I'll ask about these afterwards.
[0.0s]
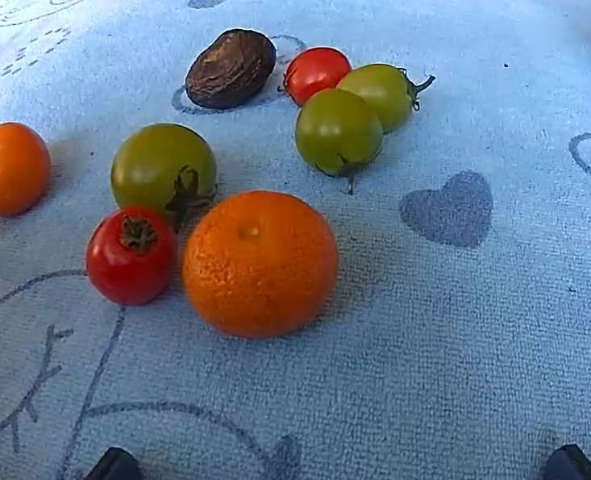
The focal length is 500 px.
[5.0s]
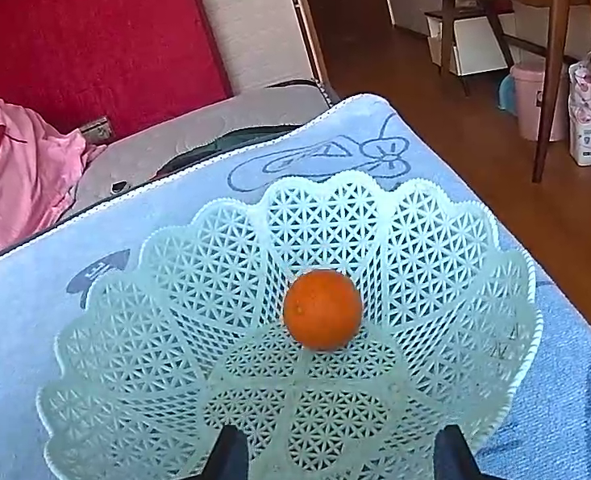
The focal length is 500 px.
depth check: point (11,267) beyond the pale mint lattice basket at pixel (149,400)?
yes
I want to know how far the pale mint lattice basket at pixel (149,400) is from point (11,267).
35.7 centimetres
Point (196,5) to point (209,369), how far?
297.3 centimetres
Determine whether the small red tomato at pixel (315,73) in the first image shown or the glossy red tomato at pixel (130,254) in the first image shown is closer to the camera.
the glossy red tomato
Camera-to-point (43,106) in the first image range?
24.0 centimetres
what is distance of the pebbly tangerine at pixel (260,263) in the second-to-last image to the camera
11.3 centimetres
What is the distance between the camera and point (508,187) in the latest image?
169.3 centimetres
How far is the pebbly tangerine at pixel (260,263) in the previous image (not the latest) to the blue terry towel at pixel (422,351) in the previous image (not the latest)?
4.8 centimetres
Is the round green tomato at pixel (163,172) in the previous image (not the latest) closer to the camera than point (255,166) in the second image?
yes
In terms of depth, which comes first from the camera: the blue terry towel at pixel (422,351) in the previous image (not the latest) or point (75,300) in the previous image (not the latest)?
the blue terry towel at pixel (422,351) in the previous image (not the latest)
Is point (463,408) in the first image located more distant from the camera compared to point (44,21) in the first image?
no
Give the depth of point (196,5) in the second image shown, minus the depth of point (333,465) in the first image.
264.4 centimetres
